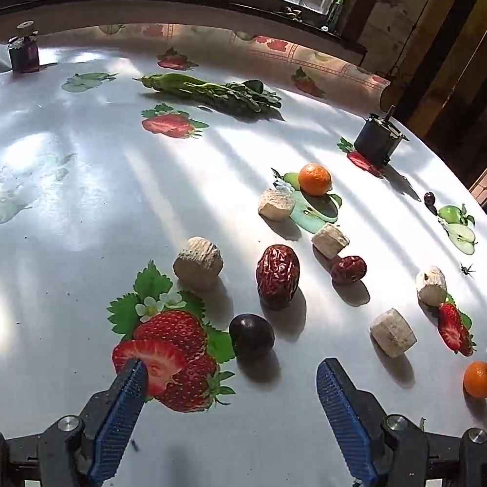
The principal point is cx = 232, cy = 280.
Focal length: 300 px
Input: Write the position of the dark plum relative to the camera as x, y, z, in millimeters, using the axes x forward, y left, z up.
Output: (161, -10, -29)
